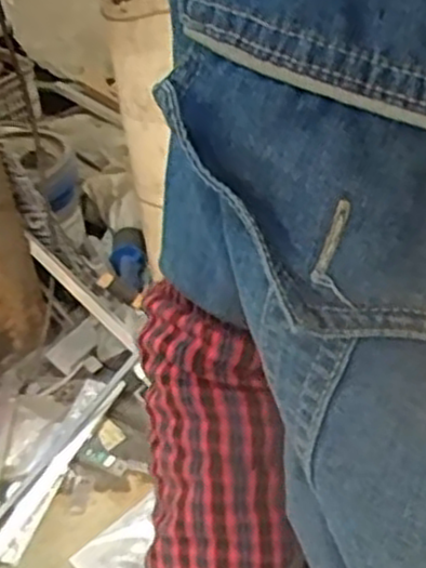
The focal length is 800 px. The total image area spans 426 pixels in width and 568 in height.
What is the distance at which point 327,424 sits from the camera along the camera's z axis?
9.20 inches

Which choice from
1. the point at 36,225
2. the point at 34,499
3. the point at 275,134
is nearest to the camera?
the point at 275,134

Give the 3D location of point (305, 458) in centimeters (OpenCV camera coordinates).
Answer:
(2.8, 5.2, 24.1)

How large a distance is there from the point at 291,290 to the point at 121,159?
1.842 metres

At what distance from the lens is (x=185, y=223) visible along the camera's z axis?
1.217 ft

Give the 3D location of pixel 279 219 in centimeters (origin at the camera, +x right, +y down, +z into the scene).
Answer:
(1.9, -1.9, 23.3)

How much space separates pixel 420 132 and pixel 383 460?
9.1 centimetres

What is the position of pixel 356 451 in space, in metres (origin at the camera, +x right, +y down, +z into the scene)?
(0.041, 0.048, 0.232)

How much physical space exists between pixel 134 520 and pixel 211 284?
382mm

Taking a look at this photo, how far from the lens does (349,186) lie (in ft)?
0.713

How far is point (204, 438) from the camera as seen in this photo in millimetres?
386

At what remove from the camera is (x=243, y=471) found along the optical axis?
15.05 inches

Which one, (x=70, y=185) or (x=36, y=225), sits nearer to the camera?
(x=36, y=225)

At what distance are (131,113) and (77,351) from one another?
594 millimetres

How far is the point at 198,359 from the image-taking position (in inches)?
15.09

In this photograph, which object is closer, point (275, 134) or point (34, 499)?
point (275, 134)

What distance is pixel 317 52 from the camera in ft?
0.711

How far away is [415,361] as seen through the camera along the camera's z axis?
0.221m

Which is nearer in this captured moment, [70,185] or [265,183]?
[265,183]

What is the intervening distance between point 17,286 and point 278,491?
1532 millimetres

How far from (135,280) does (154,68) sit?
53.5cm

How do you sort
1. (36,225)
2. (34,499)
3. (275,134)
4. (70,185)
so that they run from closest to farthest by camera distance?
1. (275,134)
2. (34,499)
3. (36,225)
4. (70,185)

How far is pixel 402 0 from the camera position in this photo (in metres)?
0.206
